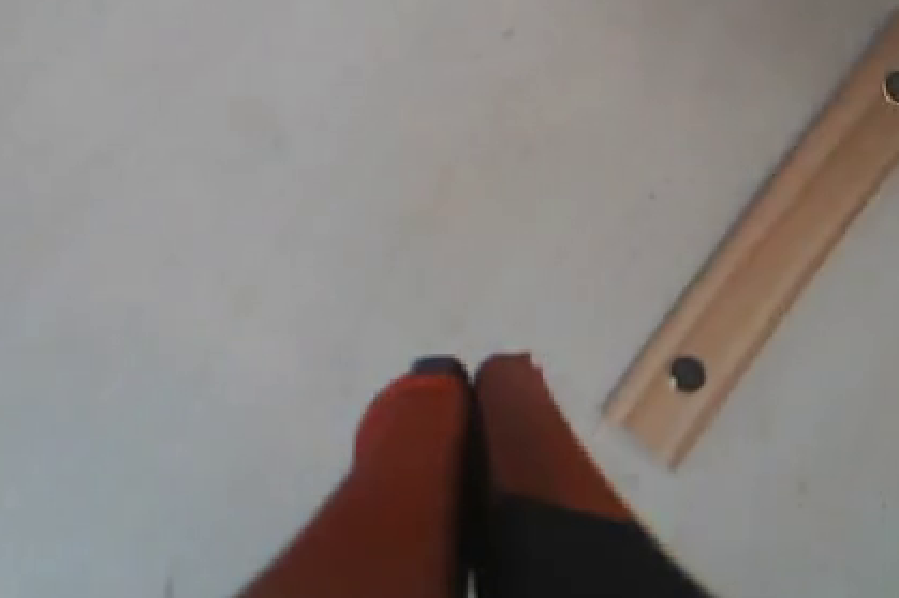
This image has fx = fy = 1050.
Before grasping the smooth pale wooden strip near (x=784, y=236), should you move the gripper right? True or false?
True.

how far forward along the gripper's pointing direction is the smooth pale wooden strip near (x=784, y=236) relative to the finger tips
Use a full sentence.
Along the gripper's pointing direction, the smooth pale wooden strip near (x=784, y=236) lies ahead of the fingertips by 0.106 m.

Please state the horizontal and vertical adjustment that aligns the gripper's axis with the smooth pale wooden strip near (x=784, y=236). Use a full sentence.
The in-plane displacement from the gripper axis to the smooth pale wooden strip near (x=784, y=236) amounts to 0.067 m right and 0.025 m down.

